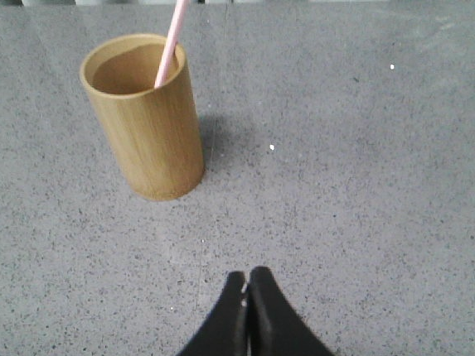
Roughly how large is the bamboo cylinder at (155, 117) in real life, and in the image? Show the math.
Physical size ≈ 14.7 cm
Endpoints: (120, 36), (187, 192)
Size in the image = √((187 − 120)² + (192 − 36)²) = 170 px
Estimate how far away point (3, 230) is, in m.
0.378
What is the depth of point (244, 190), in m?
0.400
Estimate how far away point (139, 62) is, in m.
0.349
